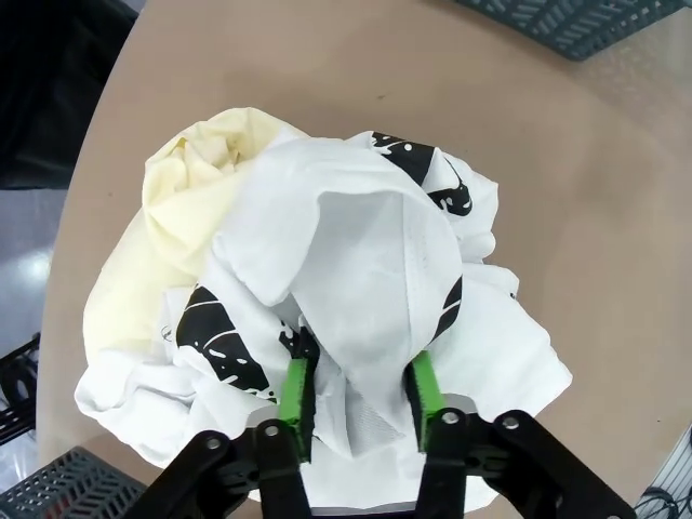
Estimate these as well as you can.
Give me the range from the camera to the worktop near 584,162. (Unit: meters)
Roughly 0.229 m
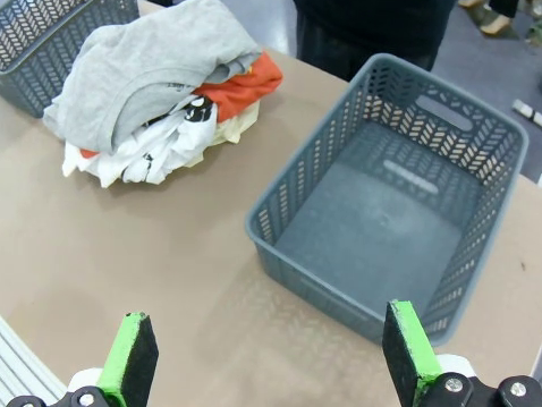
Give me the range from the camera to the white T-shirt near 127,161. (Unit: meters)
Roughly 0.485 m
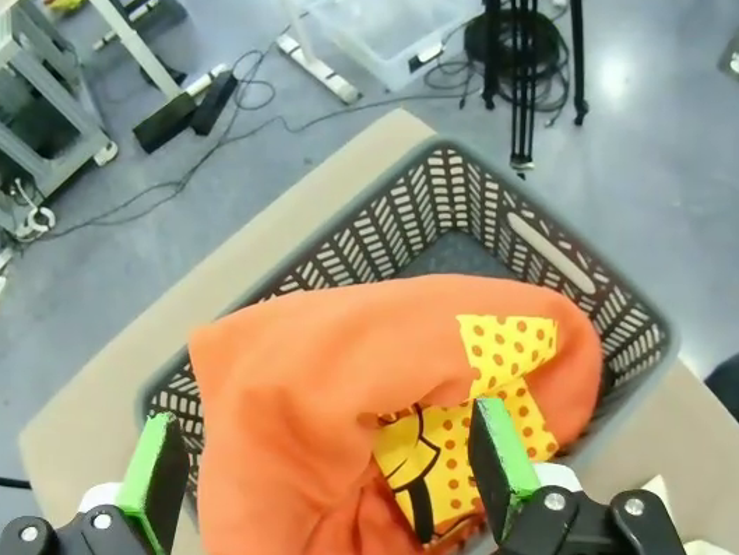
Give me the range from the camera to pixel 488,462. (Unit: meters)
Roughly 0.119 m
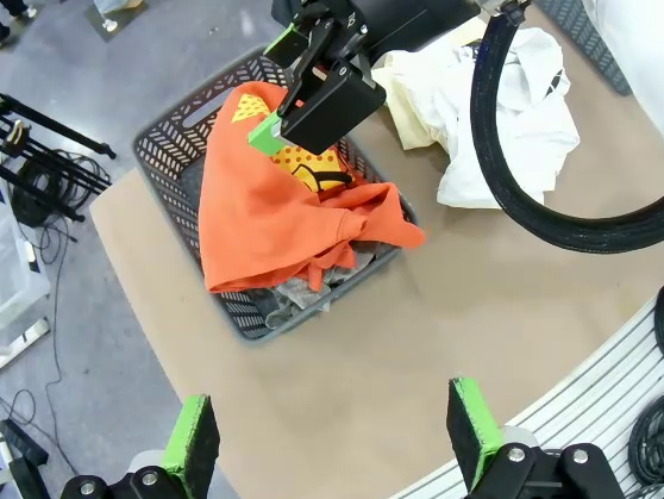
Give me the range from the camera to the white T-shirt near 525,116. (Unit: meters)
Roughly 0.472 m
